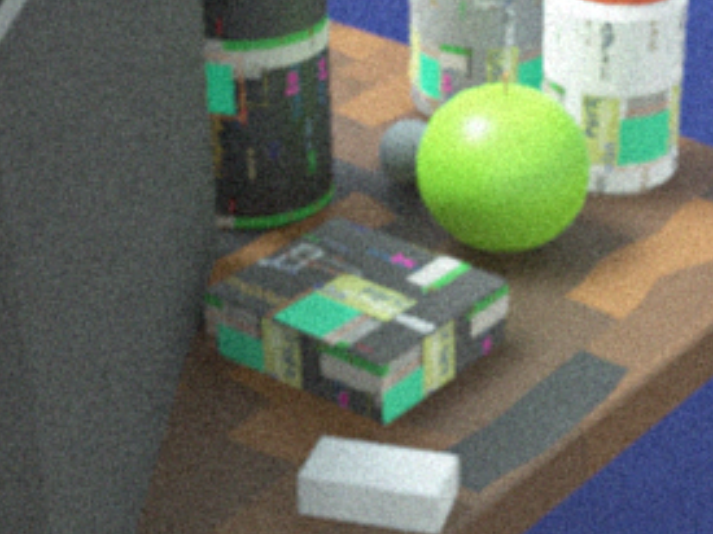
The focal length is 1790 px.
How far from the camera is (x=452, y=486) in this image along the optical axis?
0.650 meters

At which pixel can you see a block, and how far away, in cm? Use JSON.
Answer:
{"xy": [377, 486], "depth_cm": 63.7}

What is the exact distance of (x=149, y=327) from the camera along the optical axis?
666mm

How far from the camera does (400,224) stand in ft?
2.761

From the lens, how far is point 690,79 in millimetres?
1186

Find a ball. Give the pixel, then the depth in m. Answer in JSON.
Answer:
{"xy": [403, 151], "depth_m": 0.856}

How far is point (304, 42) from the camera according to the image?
798 mm

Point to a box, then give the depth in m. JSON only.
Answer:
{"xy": [359, 317], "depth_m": 0.714}

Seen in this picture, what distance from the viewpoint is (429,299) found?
0.725 m

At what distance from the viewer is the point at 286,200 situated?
0.827m

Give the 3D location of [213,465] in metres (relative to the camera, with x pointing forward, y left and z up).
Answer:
(0.681, 0.052, -0.073)

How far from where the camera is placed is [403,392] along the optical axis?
0.702 meters
